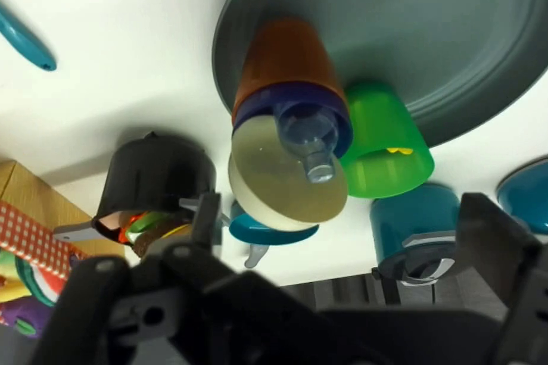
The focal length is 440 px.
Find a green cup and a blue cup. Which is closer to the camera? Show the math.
Green cup: pixel (385, 127), depth: about 33.8 cm
Blue cup: pixel (271, 101), depth: about 25.6 cm
Comparison: 25.6 < 33.8
Answer: blue cup
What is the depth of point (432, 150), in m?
0.47
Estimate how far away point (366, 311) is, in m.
0.10
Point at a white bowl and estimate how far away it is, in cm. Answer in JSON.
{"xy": [263, 180], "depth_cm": 25.0}
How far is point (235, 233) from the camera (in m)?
0.58
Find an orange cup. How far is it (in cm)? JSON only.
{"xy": [287, 56], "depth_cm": 28.3}
